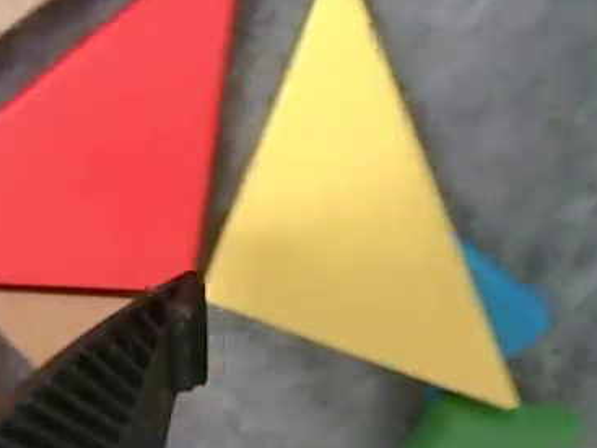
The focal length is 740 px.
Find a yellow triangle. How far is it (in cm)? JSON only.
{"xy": [337, 248], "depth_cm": 14.4}
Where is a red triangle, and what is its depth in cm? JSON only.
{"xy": [77, 188], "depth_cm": 13.1}
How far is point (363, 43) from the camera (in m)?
0.13
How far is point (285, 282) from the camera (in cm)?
14.5
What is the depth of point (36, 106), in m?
0.13
